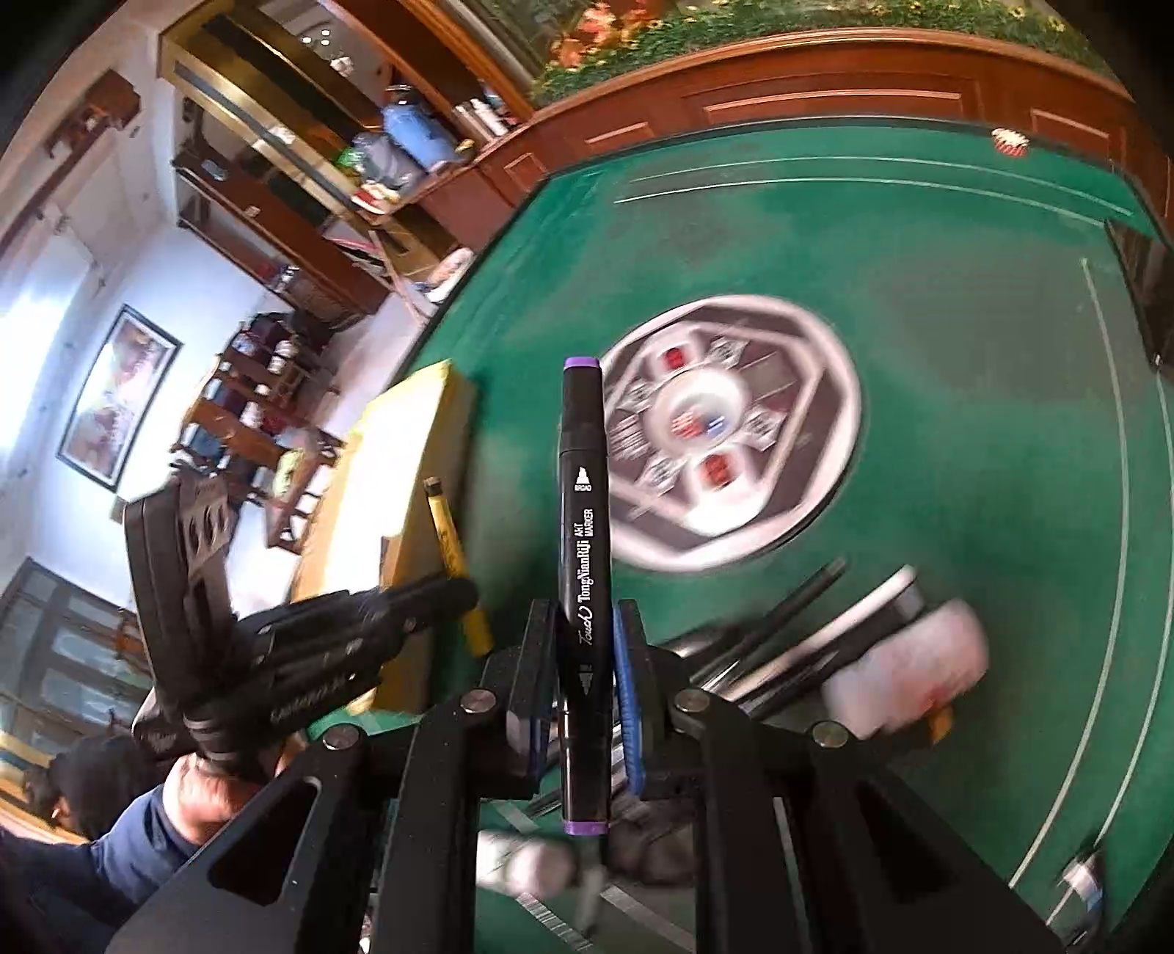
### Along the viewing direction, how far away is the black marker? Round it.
Approximately 12 centimetres.

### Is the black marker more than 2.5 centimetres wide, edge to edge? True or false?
False.

